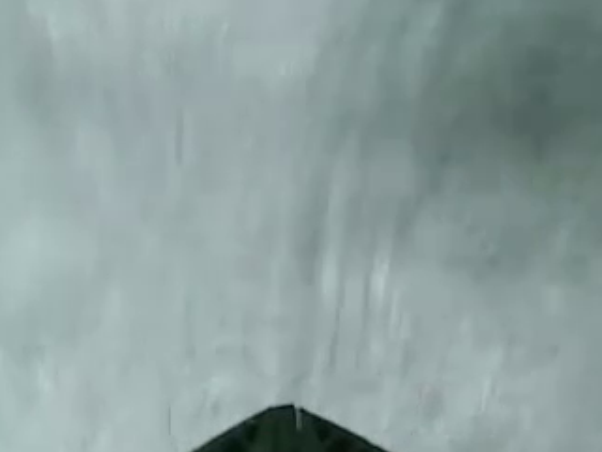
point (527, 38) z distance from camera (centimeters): 18
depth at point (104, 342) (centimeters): 20
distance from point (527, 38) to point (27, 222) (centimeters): 12
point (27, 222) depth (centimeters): 19
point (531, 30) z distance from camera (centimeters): 18
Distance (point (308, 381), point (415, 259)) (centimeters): 4
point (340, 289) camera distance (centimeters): 19
